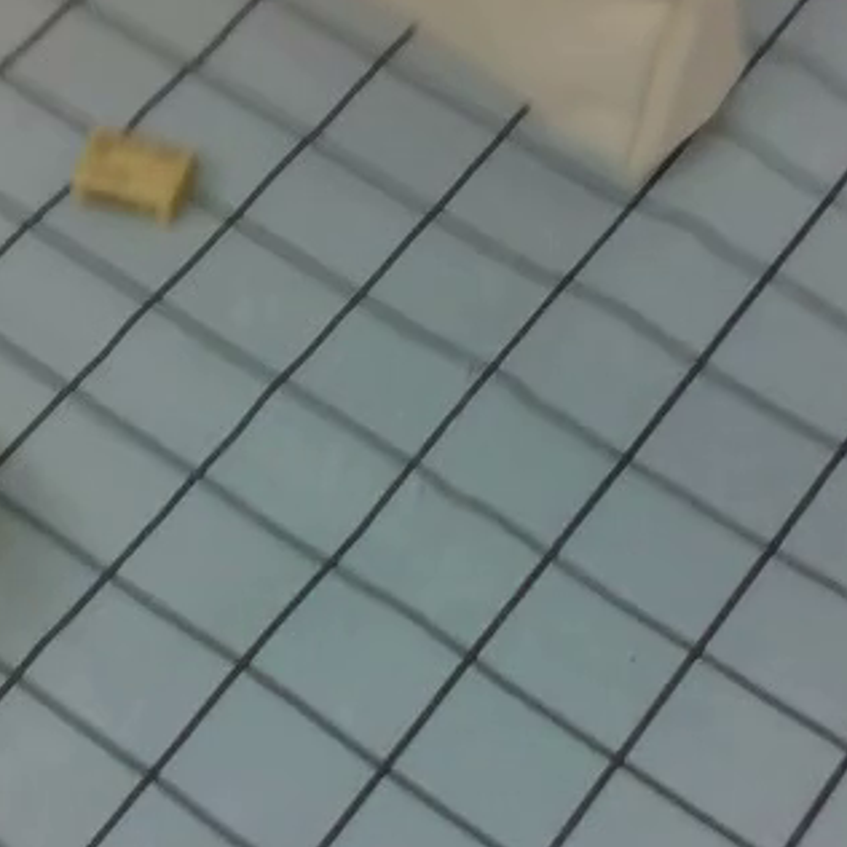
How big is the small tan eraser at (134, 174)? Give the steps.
True span ~ 3.5 cm
Opposite edges: (79, 161), (188, 187)
Span in pixels = sqrt((188 - 79)**2 + (187 - 161)**2) = 112 px
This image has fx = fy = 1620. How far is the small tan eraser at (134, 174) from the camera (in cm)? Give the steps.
Depth = focal length * true span / span in pixels = 1620 * 3.5 / 112 = 50.6 cm
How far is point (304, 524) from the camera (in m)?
0.463
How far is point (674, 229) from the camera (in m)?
0.506
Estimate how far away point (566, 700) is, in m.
0.443
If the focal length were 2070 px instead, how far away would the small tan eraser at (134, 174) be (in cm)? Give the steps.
Depth = focal length * true span / span in pixels = 2070 * 3.5 / 112 = 64.7 cm
